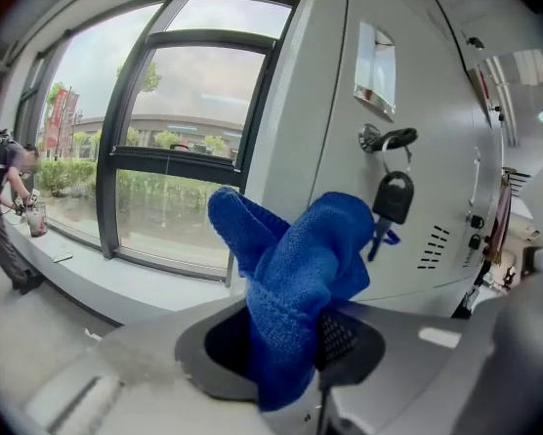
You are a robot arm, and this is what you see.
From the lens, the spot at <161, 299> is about 629 millimetres away.
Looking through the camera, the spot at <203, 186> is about 775 millimetres away.
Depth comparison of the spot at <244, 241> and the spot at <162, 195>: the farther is the spot at <162, 195>.
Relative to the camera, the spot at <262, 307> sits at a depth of 75 millimetres.
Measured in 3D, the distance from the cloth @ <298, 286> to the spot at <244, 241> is 40 millimetres.
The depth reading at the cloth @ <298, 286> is 73 millimetres.
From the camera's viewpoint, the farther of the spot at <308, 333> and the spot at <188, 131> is the spot at <188, 131>.
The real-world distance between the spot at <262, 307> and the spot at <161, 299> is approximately 901 millimetres.
